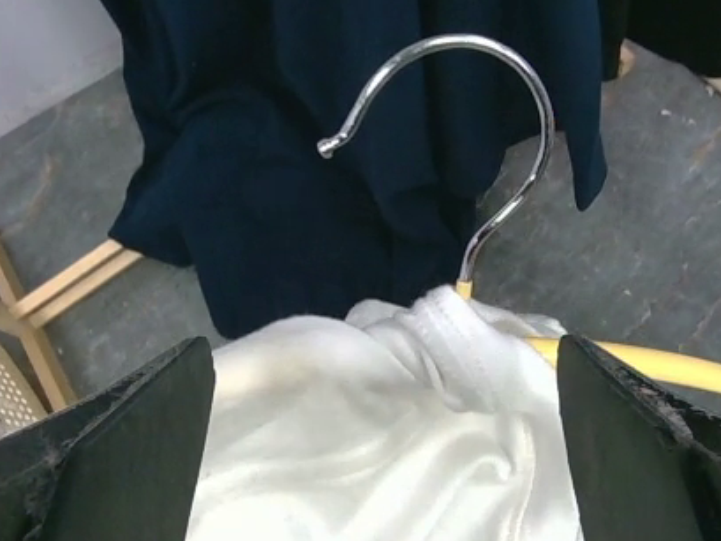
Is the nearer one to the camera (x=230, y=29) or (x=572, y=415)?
(x=572, y=415)

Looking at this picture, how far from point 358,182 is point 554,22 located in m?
0.303

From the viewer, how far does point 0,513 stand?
69 millimetres

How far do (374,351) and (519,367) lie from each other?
0.121ft

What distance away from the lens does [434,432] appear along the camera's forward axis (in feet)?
0.588

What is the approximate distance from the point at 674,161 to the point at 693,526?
58.2 cm

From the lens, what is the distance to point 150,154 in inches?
25.65

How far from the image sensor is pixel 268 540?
0.181 m

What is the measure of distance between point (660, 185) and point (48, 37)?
1.989ft

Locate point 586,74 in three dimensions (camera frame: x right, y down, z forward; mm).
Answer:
(108, -94, 322)

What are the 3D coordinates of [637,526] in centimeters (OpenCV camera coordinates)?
(4.0, 3.7, 9.8)

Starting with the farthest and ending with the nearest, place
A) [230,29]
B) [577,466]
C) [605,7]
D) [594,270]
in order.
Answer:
[594,270] → [230,29] → [605,7] → [577,466]

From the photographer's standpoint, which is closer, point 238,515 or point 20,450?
point 20,450

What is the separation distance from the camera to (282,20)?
0.432 meters

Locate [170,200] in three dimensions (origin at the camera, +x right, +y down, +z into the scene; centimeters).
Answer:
(-16.2, -6.1, 59.6)

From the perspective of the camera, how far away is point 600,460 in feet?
0.380

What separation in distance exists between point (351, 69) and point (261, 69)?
6.95 inches

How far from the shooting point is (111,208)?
0.693m

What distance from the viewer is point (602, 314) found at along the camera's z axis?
0.562 metres

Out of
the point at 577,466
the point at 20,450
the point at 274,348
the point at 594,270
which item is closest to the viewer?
the point at 20,450

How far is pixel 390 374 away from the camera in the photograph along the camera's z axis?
17.6 centimetres

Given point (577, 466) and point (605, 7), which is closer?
point (577, 466)

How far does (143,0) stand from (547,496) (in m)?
0.500
